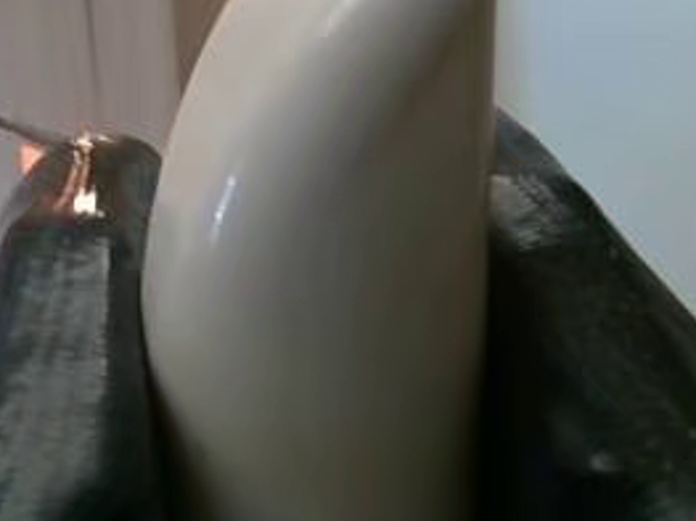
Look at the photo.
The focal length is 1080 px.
How far off is the spot at pixel column 168, row 313 from whoever took this picture in centimetres? Digits only.
Answer: 6.3
Could you work out the distance between the spot at pixel column 250, row 408 and the spot at pixel column 149, row 360 in centimetres? Digits only.
Answer: 0.7
How far away does the spot at pixel column 250, row 408 sit from the point where this was shot in centimetres? Digits only.
Answer: 6.3
How much distance separates the camera from the spot at pixel column 149, row 360 in centimetres? Digits only.
Answer: 6.4
